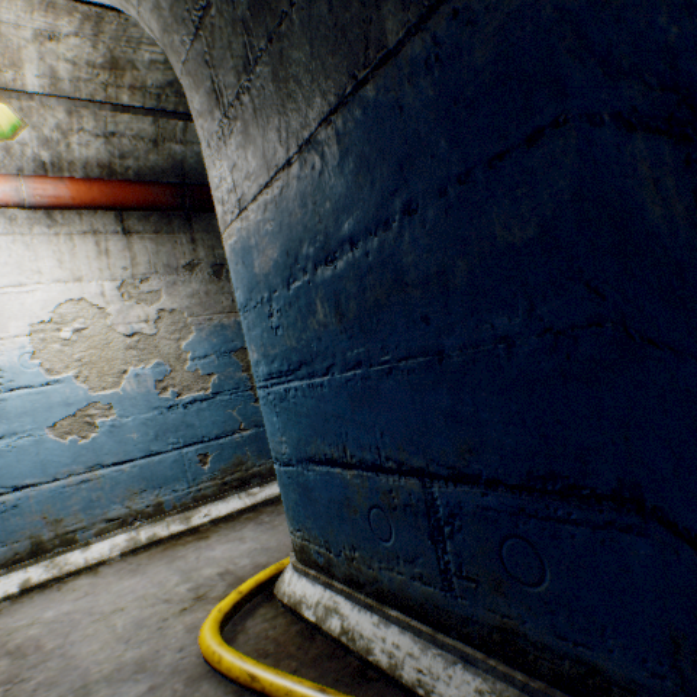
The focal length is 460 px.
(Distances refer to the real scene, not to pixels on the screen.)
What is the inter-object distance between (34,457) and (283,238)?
8.45ft

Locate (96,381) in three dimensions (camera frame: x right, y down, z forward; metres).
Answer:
(-1.77, 0.25, 3.31)

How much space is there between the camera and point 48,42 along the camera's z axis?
9.20ft

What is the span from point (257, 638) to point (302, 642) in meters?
0.21

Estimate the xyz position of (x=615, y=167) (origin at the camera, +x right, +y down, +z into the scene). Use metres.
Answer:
(0.41, -0.27, 0.72)

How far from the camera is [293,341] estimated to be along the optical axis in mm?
1646

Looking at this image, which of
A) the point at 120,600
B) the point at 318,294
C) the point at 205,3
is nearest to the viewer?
the point at 318,294

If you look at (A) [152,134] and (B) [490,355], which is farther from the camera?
(A) [152,134]

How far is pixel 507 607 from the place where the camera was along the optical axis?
1008 mm

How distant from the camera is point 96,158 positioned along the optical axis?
11.2ft

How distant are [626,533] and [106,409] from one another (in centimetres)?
336

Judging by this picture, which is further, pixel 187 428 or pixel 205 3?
pixel 187 428

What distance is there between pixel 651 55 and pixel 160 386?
348cm

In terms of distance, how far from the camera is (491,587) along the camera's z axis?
104 cm

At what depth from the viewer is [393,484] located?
4.24 feet

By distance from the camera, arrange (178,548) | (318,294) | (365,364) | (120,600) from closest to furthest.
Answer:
(365,364), (318,294), (120,600), (178,548)

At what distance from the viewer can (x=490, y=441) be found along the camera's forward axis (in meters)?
0.99

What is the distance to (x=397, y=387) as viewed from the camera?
1217 millimetres

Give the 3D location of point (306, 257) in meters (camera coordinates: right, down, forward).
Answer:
(-0.13, -0.28, 1.49)

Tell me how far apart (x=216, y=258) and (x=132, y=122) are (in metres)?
1.06

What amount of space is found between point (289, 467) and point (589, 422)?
1.29 meters

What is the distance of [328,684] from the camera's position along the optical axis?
4.42ft

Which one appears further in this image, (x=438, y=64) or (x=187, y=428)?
(x=187, y=428)
